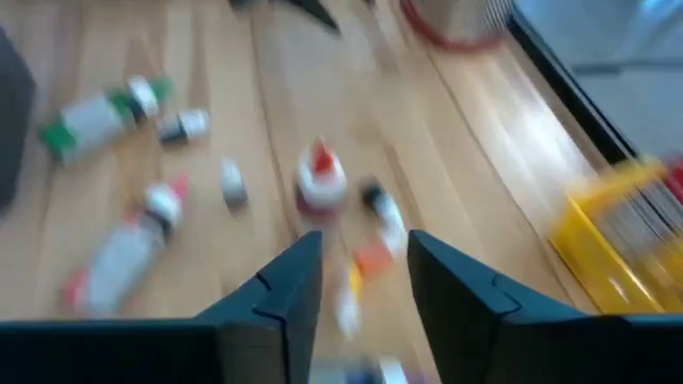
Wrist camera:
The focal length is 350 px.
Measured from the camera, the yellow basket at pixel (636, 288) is 238mm away.
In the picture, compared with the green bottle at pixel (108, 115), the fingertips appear lower.
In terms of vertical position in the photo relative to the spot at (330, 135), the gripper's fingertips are further down.
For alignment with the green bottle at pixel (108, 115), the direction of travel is left.
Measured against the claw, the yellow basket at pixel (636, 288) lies right.
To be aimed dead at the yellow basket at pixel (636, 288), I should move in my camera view down.
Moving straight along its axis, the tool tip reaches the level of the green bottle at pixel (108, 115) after 209mm.
